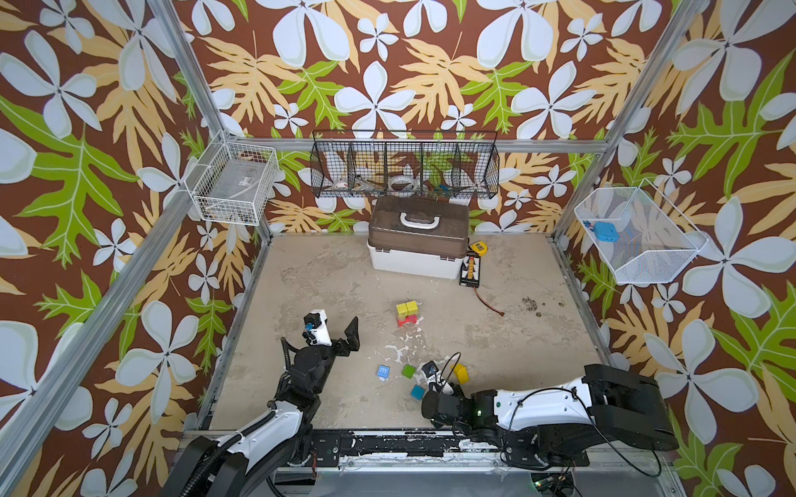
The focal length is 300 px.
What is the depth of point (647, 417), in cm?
43.7
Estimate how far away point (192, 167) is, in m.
0.801
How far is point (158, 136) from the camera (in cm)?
69.6
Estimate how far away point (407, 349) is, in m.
0.924
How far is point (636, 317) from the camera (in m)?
0.854
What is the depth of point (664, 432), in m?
0.427
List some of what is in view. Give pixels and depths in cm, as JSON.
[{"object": "yellow-green small cube", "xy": [412, 307], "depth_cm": 91.9}, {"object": "red wood block", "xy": [408, 318], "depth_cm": 94.9}, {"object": "blue letter cube", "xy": [383, 370], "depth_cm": 86.9}, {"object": "yellow connector plug", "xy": [479, 247], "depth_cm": 116.0}, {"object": "blue object in basket", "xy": [605, 231], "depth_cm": 86.9}, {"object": "brown lid storage box", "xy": [424, 237], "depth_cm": 93.5}]
